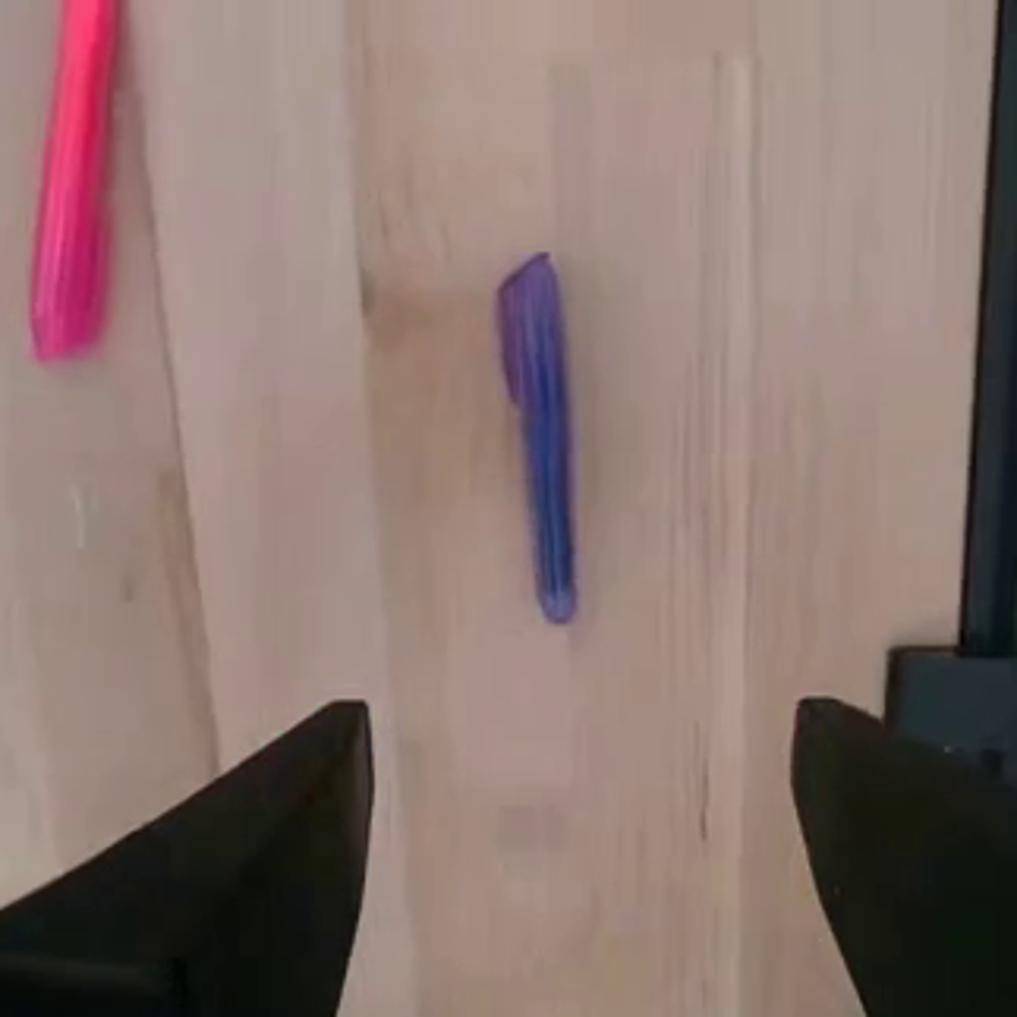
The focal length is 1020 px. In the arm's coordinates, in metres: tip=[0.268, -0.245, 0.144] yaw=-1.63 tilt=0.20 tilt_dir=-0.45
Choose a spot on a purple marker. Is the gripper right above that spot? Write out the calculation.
Purple marker: pixel (539, 439)
Where the gripper would land: (495, 553)
Error right in the picture ≈ 0.009 m
Error up in the picture ≈ 0.029 m
Picture right, in the arm's axes = (cos(yaw), sin(yaw)) = (cos(-1.63), sin(-1.63)) = (-0.059, -0.998)
Picture up, in the arm's axes = (-sin(yaw), cos(yaw)) = (0.998, -0.059)
Move = error right × picture right + error up × picture up = 0.009 × (-0.059, -0.998) + 0.029 × (0.998, -0.059) = (0.028, -0.011) m
Target = tip + move = (0.268, -0.245) + (0.028, -0.011) = (0.296, -0.256) m
Length of the move = √(0.028² + (-0.011)²) = 0.030 m
Lined up (within 0.02 m)? 0.030 ≥ 0.02, so no
